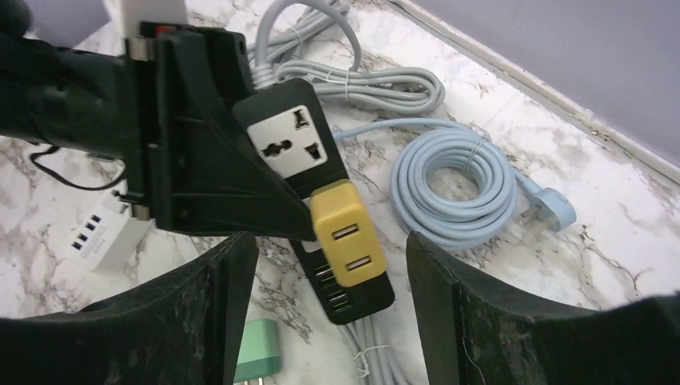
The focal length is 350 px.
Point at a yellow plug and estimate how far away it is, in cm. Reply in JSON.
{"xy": [341, 220], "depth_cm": 16.1}
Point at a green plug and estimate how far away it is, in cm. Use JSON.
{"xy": [258, 365], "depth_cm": 28.2}
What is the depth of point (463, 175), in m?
0.337
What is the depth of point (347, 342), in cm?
29.7
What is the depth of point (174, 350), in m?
0.077
